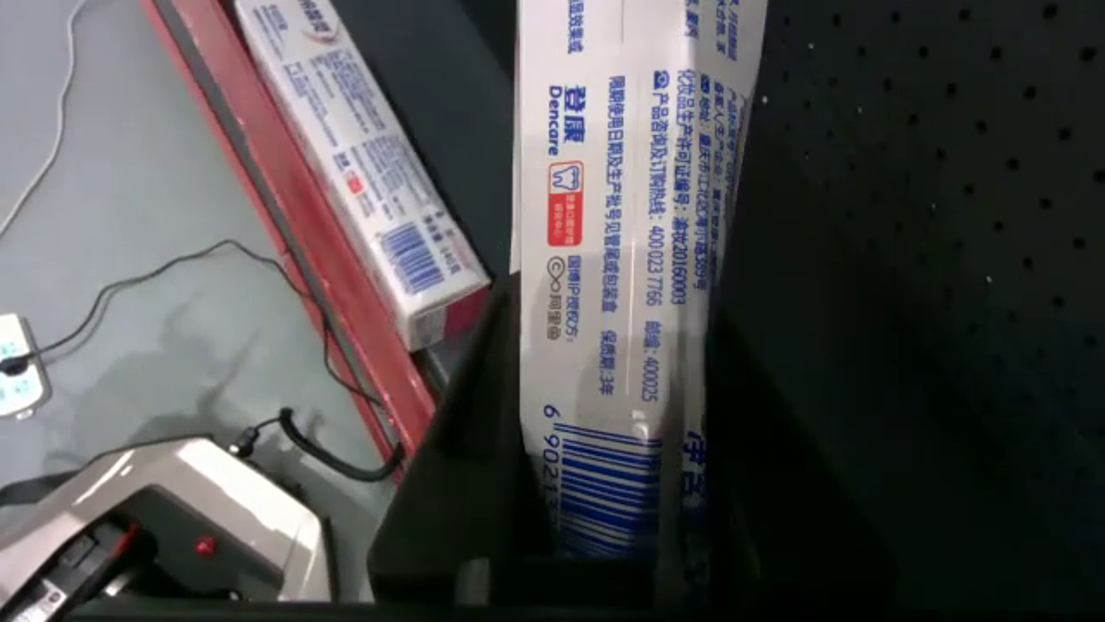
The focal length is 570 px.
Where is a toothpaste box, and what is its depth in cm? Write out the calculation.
Location: (408, 241)
Edge pixels: (321, 179), (404, 136)
Apparent span = √((404 - 321)² + (179 - 136)²) = 93 px
Actual span ≈ 4.4 cm
Depth = focal length · actual span / apparent span = 570 · 4.4 / 93 = 27.0 cm
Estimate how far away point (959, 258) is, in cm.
34.0
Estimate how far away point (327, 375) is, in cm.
117.3
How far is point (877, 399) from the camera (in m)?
0.353
